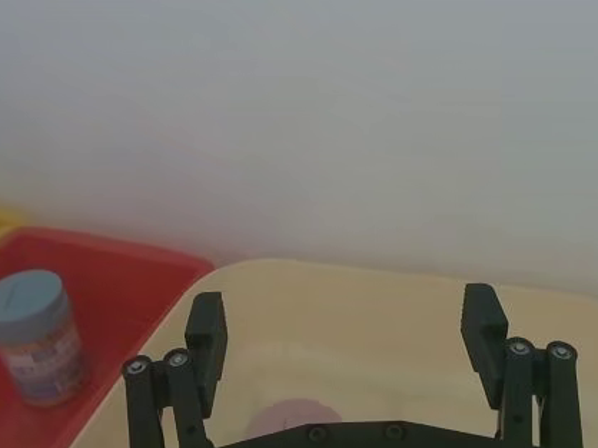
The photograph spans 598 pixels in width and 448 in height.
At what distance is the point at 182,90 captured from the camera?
385 mm

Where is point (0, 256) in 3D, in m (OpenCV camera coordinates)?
(-0.222, 0.024, 0.428)

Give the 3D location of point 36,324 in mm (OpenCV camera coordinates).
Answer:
(-157, 60, 345)

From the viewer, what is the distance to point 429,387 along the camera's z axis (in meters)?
0.374

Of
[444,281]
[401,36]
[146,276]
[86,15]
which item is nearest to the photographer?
[401,36]

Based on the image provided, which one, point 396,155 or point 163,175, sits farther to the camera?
point 163,175

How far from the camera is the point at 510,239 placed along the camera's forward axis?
36.0 cm

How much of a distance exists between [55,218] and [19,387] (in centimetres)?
17.1

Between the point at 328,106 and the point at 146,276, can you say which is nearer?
the point at 328,106

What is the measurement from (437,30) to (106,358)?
1.035 ft

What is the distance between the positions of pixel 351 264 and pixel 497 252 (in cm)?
10.3

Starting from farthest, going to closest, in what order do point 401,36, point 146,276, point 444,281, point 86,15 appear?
point 146,276 > point 86,15 > point 444,281 > point 401,36

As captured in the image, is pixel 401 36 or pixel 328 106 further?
pixel 328 106

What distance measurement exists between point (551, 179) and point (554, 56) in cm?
7.5

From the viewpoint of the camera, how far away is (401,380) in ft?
1.253

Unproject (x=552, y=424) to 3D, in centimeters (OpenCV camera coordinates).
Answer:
(5.7, 4.5, 12.6)

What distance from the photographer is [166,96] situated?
15.45 inches

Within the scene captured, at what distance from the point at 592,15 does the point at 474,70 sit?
0.066 meters

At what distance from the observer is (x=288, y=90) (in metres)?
0.358

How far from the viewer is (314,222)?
40.5 cm

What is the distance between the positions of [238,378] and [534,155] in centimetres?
24.4

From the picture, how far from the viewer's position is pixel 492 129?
0.327 metres

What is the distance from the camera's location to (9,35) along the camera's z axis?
411mm
